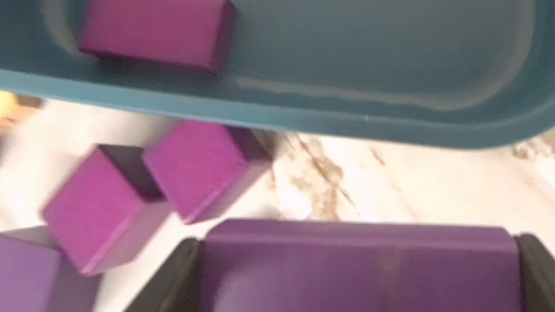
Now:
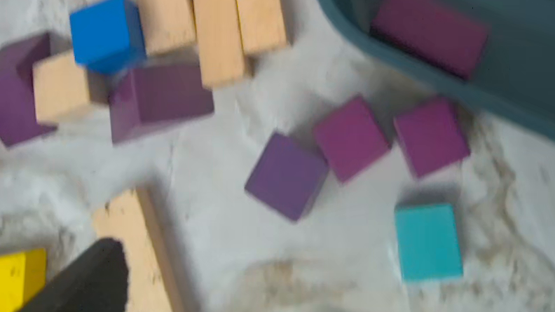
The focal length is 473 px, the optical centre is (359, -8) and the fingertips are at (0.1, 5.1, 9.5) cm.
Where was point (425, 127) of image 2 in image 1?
[180, 158]
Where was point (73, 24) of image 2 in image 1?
out of view
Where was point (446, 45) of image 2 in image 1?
[177, 44]
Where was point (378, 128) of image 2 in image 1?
[126, 181]
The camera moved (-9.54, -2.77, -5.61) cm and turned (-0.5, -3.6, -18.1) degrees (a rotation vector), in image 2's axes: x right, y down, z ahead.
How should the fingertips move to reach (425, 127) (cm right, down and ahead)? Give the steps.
In image 1: (180, 158)
Lens distortion: small
Corrected for the turn = (180, 158) rotated by (0.5, 3.6, 18.1) degrees = (173, 92)
Parallax in x = 173 − 425 = -252 px
Pixels from centre = 173 − 359 = -186 px
Depth = (focal length × move right − pixels from centre × move ahead) ÷ parallax = (473 × (-9.54) − (-186) × (-5.61)) ÷ (-252) = (-4512.42 − 1043.46) ÷ (-252) = -5555.88 ÷ (-252) = 22.0 cm
Right of the camera ≈ 3.1 cm
Down from the camera ≈ 5.9 cm
From the fingertips = (right, down, depth) − fingertips = (3.1, 5.9, 22.0) − (0.1, 5.1, 9.5) = (3.0, 0.8, 12.5) cm
Between the fingers? no
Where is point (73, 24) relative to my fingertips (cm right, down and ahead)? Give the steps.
In image 1: out of view, so can't triangulate
Estimated depth ≈ 25.4 cm
Right of the camera = (x − centre x) × depth ÷ focal length = (73 − 359) × 25.4 ÷ 473 = -15.4 cm
Down from the camera = (y − centre y) × depth ÷ focal length = (24 − (-8)) × 25.4 ÷ 473 = 1.7 cm
From the fingertips = (right, down, depth) − fingertips = (-15.4, 1.7, 25.4) − (0.1, 5.1, 9.5) = (-15.5, -3.4, 15.9) cm
Between the fingers? no
